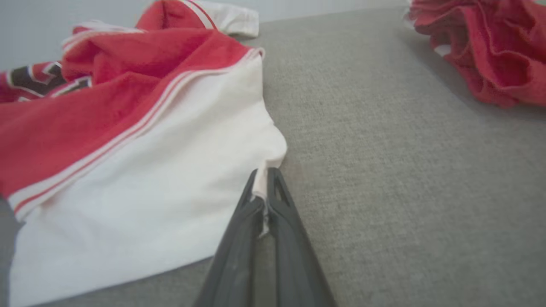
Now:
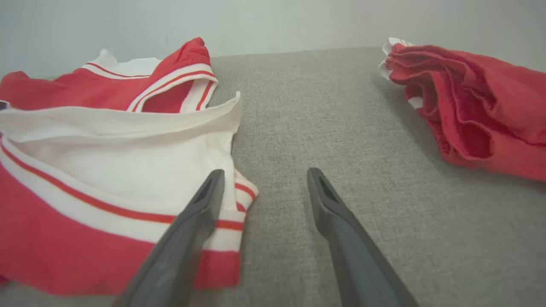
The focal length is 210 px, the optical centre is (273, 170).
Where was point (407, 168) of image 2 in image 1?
[438, 108]
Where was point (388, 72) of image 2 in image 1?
[412, 22]
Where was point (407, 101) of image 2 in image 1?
[433, 50]
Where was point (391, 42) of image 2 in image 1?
out of view
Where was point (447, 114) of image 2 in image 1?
[480, 48]
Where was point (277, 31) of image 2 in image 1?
[289, 0]
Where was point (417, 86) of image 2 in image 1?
[444, 32]
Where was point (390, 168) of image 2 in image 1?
[420, 108]
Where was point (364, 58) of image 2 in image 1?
[384, 16]
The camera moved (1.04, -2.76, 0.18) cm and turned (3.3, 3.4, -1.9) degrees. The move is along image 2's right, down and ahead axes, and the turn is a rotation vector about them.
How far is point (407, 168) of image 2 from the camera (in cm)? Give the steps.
In image 1: (438, 108)
Lens distortion: small
With the camera's turn undone = (438, 108) rotated by (-3.3, -3.4, 1.9) degrees = (418, 128)
Shift in y = 128 - 168 = -40 px
Pixels from centre = 128 - 170 = -42 px
Depth = (focal length · move down - pixels from centre · move ahead) / shift = (210 · (-2.76) - (-42) · 0.18) / (-40) = (-579.6 - (-7.56)) / (-40) = -572.04 / (-40) = 14.3 cm
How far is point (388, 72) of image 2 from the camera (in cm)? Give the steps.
In image 1: (412, 22)
Lens distortion: too large to triangulate
Depth by eye ≈ 20.0 cm
